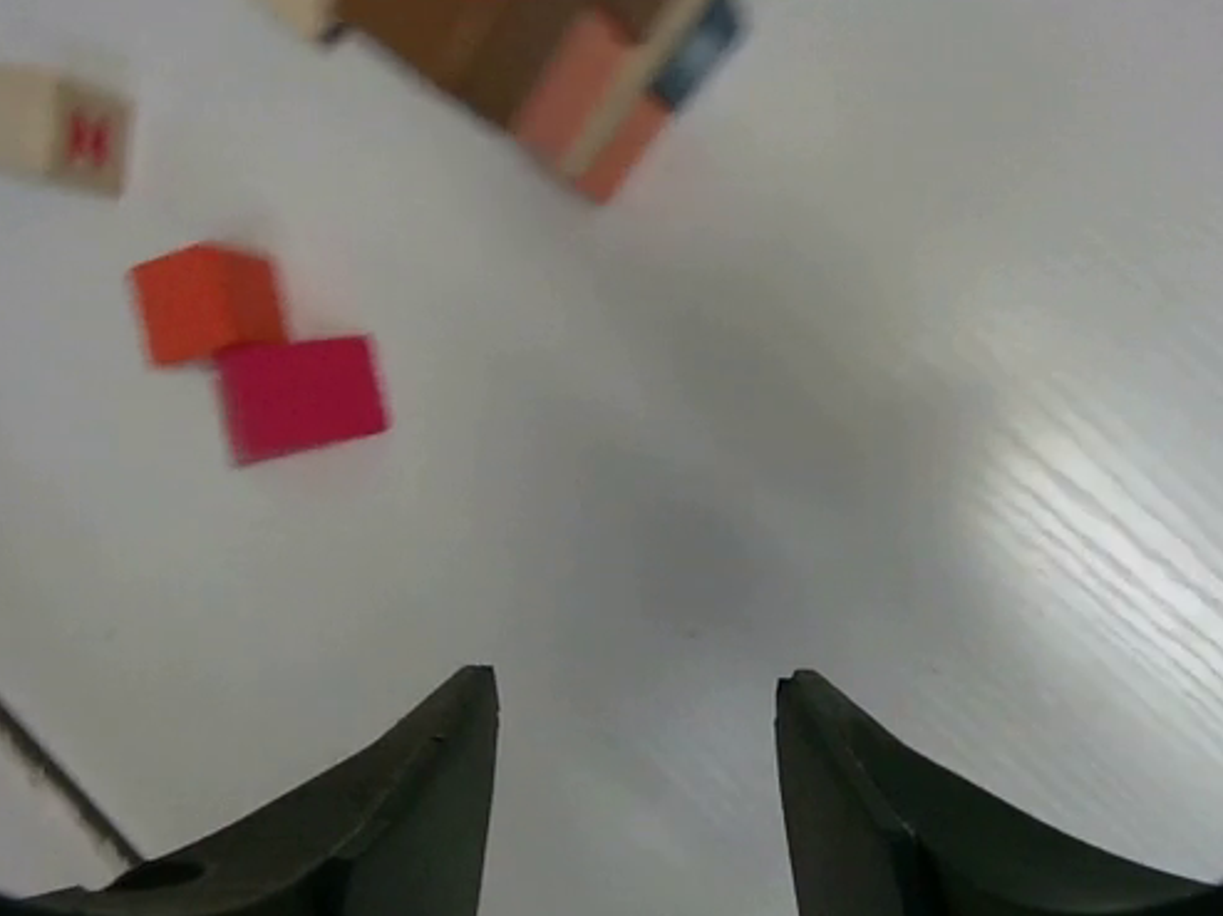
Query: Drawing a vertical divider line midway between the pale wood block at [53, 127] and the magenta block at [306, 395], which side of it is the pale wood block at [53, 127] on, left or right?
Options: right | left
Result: left
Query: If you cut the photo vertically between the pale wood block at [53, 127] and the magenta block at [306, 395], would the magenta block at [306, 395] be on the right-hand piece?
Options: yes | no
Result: yes
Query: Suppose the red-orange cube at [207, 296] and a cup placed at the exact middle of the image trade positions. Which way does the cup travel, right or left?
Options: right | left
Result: left
